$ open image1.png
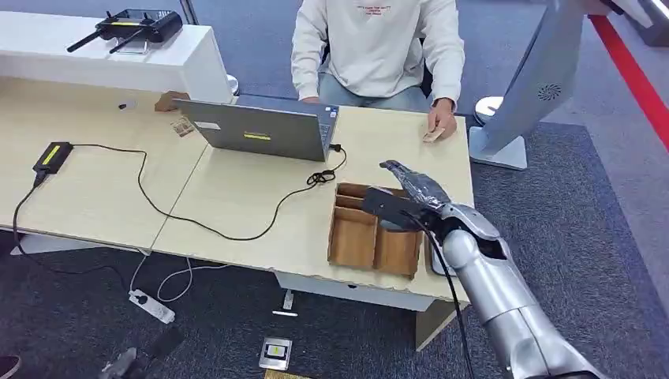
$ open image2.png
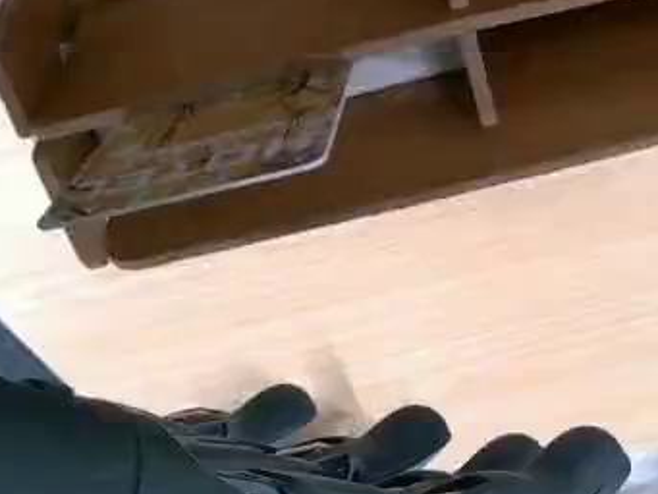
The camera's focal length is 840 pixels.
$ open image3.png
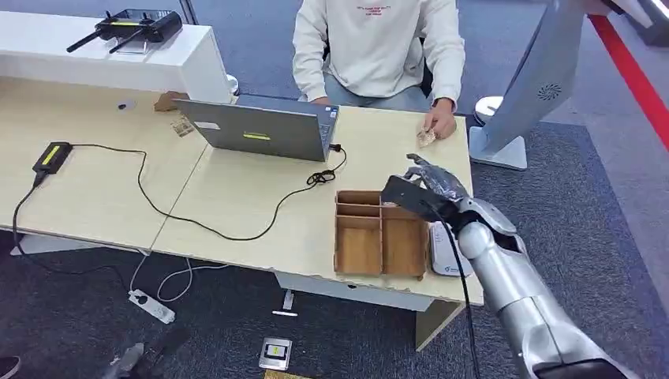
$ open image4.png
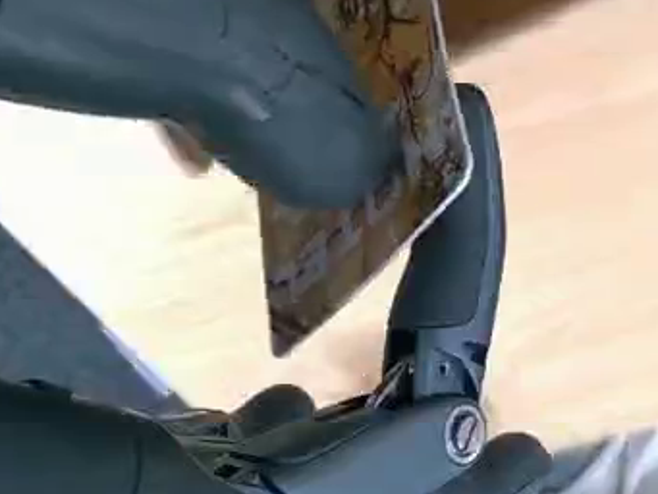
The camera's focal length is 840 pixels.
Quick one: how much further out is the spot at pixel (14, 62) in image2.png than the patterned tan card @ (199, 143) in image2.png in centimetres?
3.3
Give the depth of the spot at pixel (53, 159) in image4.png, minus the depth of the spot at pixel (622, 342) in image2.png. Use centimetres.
-14.1
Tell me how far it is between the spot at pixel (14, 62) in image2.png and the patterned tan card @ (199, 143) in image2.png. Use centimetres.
6.3
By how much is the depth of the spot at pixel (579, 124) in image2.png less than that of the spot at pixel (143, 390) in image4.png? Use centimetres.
165.9
